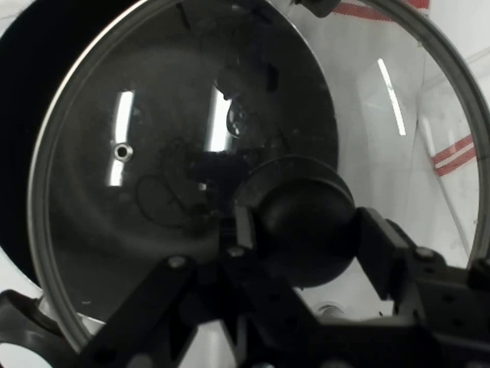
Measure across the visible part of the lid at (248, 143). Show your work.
Physical size ≈ 24.3 cm
Endpoints: (28, 192), (480, 93)
Apparent size = √((480 - 28)² + (192 - 93)²) = 463 px
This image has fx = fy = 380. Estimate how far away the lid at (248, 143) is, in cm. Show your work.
Distance from the camera = focal length · physical size / apparent size = 380 · 24.3 / 463 = 19.9 cm
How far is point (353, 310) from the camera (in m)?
0.406
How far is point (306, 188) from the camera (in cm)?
16.0
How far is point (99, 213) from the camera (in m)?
0.205
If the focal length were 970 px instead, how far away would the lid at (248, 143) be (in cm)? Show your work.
Distance from the camera = focal length · physical size / apparent size = 970 · 24.3 / 463 = 50.9 cm
